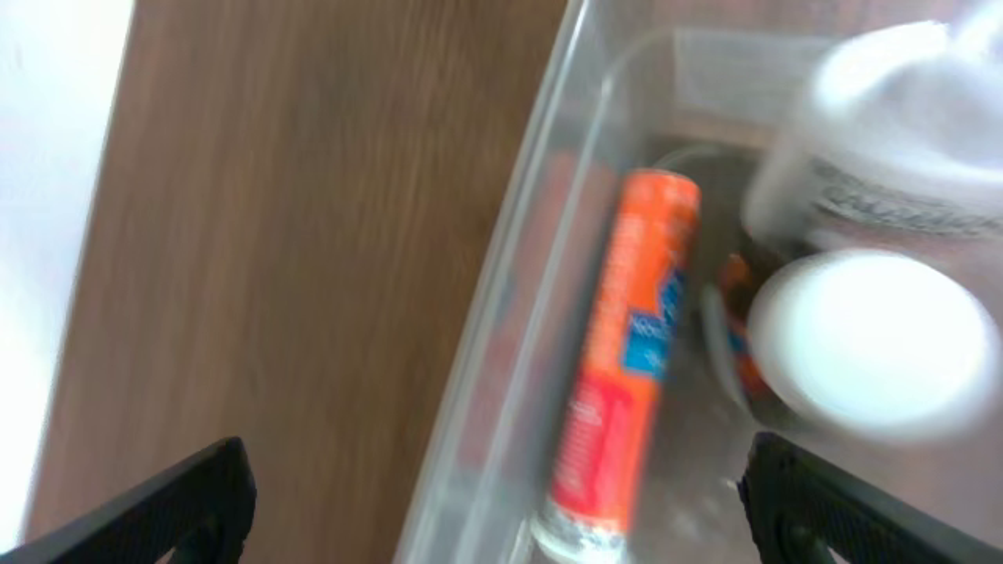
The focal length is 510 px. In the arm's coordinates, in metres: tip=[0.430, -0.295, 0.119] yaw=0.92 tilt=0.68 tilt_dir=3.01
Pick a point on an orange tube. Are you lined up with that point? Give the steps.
Orange tube: pixel (618, 361)
Where the gripper would land if it went straight down: (597, 408)
Offset right in the image ≈ 0.008 m
Offset up in the image ≈ 0.016 m
Image right, in the arm's axes = (cos(yaw), sin(yaw)) = (cos(0.92), sin(0.92)) = (0.606, 0.796)
Image up, in the arm's axes = (-sin(yaw), cos(yaw)) = (-0.796, 0.606)
Move = offset right * image right + offset up * image up = 0.008 * (0.606, 0.796) + 0.016 * (-0.796, 0.606) = (-0.008, 0.016) m
New position = tip + move = (0.430, -0.295) + (-0.008, 0.016) = (0.422, -0.279) m
Distance to move = sqrt((-0.008)^2 + 0.016^2) = 0.018 m
Lined up (within 0.02 m)? 0.018 < 0.02, so yes
